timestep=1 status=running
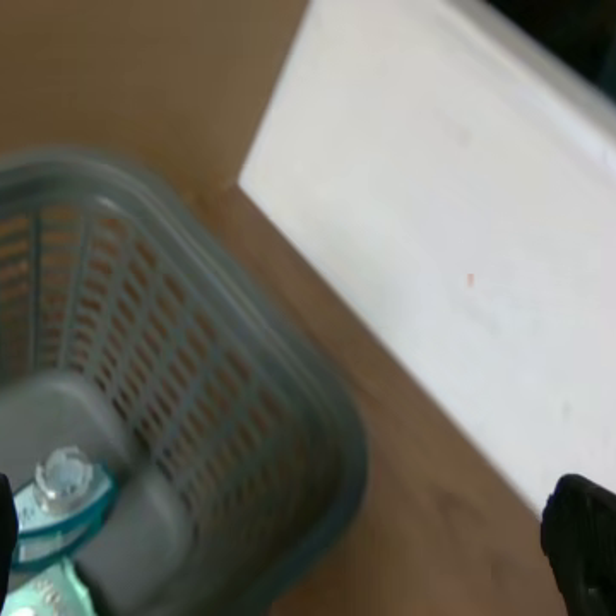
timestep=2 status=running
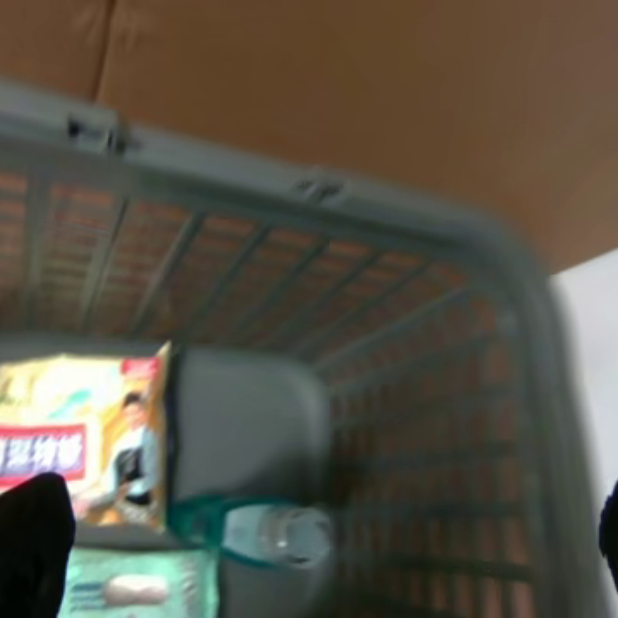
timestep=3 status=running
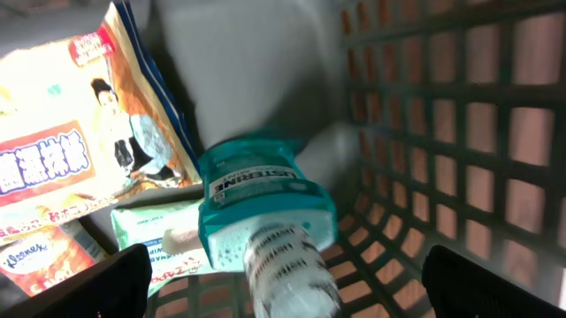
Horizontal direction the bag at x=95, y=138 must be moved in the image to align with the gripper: right.
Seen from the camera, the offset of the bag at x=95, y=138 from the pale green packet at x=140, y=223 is 0.007 metres left, 0.067 metres up and 0.045 metres back.
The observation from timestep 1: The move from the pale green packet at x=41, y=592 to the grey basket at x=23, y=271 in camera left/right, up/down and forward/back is 0.016 metres left, 0.238 metres up and 0.006 metres forward.
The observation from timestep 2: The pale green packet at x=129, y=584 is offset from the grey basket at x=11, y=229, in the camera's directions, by 0.030 metres right, 0.226 metres down and 0.085 metres forward.
